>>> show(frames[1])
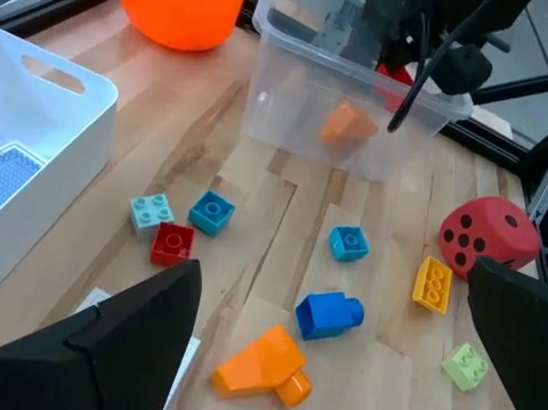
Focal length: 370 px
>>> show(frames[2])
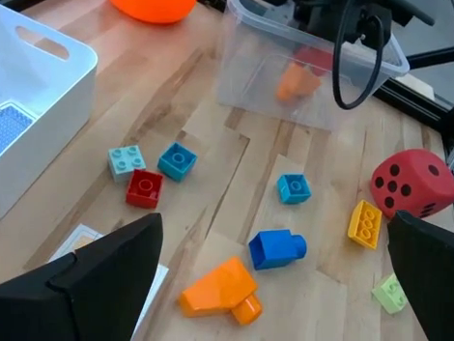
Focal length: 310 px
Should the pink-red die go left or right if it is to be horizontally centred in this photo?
left
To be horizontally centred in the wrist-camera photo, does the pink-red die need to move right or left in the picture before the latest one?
left
